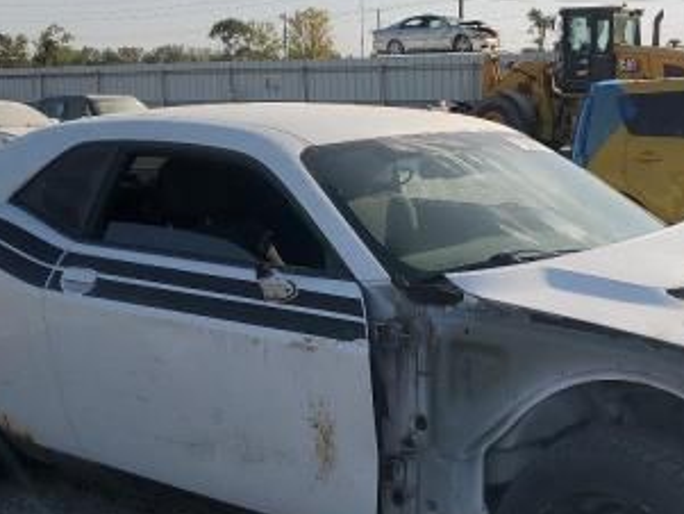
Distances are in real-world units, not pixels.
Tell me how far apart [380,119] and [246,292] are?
41.7 inches

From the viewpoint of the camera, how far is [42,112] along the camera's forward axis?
2184 cm

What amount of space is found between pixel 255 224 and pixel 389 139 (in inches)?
24.1

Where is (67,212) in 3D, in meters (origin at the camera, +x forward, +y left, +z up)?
(4.24, 1.01, 0.17)

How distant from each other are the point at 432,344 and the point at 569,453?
49 centimetres

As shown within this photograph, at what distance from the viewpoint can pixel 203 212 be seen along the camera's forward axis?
3.89m

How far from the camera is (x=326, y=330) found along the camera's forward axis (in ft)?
10.7

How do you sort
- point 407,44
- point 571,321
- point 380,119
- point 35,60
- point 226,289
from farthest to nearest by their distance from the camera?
point 35,60, point 407,44, point 380,119, point 226,289, point 571,321

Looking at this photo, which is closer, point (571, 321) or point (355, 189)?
point (571, 321)

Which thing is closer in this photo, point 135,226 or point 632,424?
point 632,424

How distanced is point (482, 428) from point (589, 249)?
2.71 ft

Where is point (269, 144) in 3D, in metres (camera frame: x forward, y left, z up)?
(3.74, 0.24, 0.38)

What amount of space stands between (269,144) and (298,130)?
0.16m

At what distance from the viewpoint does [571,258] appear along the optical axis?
3416 mm

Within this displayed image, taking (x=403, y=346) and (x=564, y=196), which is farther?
(x=564, y=196)

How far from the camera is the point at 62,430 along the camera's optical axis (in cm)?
415

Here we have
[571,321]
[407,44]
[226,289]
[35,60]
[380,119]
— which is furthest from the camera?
[35,60]

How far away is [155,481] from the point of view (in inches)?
152

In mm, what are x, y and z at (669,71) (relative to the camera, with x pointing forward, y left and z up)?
(17601, -5359, 3038)

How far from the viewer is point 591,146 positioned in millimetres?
9387

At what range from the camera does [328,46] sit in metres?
76.7

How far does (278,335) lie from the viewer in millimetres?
3353

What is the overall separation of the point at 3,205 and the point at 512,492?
8.01 feet
